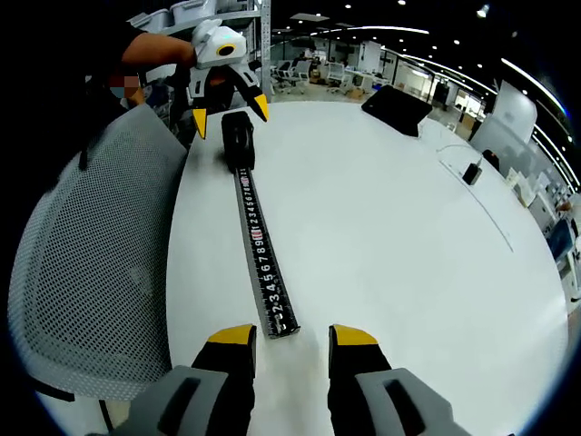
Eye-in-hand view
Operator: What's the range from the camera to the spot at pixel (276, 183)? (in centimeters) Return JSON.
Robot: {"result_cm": 26.5}
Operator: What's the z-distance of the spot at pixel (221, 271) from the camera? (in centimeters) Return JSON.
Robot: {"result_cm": 18.2}
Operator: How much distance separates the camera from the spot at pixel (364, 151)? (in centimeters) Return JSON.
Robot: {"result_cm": 33.8}
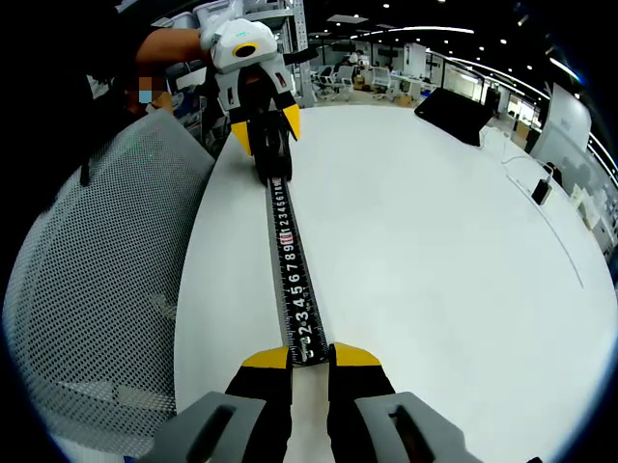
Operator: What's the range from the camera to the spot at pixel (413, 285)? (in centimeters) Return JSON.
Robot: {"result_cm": 15.0}
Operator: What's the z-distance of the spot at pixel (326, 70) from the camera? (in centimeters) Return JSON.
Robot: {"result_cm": 278.6}
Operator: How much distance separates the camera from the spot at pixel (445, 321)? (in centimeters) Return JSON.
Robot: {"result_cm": 12.7}
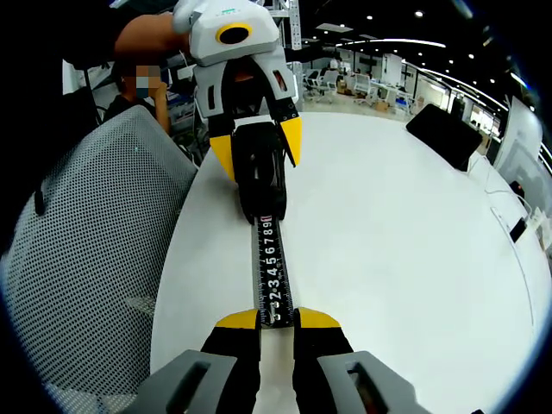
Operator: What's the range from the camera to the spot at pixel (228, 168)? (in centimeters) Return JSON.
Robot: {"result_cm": 17.1}
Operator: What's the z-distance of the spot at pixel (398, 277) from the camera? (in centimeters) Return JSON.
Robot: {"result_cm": 13.5}
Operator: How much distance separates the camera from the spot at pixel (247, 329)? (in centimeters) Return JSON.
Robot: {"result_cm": 7.5}
